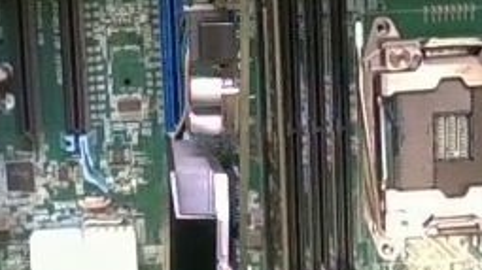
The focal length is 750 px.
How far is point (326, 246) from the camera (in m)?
0.316
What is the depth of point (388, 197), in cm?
31.3
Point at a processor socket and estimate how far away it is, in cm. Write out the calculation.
Location: (450, 104)
Edges: (447, 39), (455, 233)
Size in the image = √((455 - 447)² + (233 - 39)²) = 194 px
Real size ≈ 8.2 cm
Depth = focal length × real size / size in the image = 750 × 8.2 / 194 = 31.7 cm
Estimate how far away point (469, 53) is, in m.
0.308
